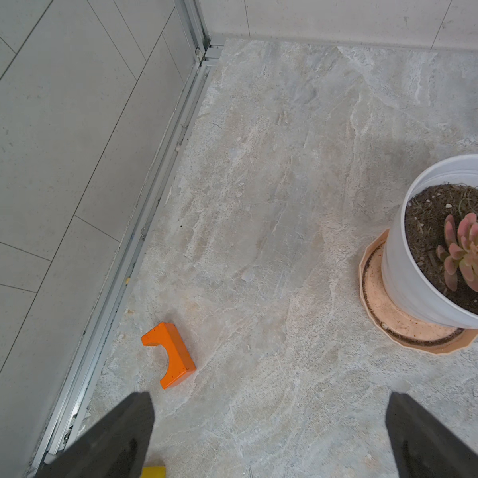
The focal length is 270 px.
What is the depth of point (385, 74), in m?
0.409
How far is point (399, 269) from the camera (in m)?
0.219
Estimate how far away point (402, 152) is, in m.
0.365
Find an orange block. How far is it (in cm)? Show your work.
Pixel: (165, 334)
Edges: (154, 327), (181, 381)
Span in pixels = sqrt((181 - 154)**2 + (381 - 327)**2) = 60 px
Physical span ~ 6.0 cm
Depth = focal length * physical span / span in pixels = 270 * 6.0 / 60 = 27.0 cm
